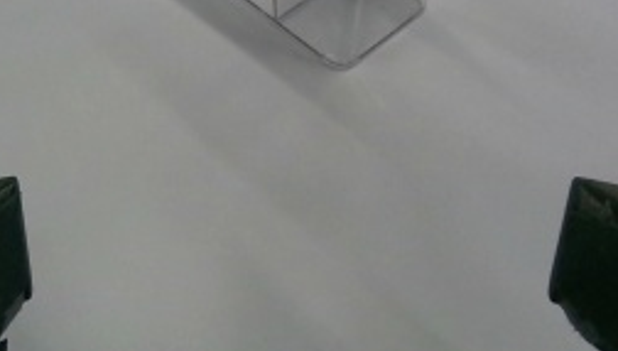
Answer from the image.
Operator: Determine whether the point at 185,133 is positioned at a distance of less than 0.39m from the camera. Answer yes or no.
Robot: Yes.
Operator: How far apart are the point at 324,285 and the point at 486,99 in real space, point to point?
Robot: Around 0.105m, point to point.
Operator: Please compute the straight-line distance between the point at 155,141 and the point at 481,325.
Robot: The distance is about 0.141m.
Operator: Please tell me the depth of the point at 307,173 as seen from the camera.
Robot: I'd say 0.212m.
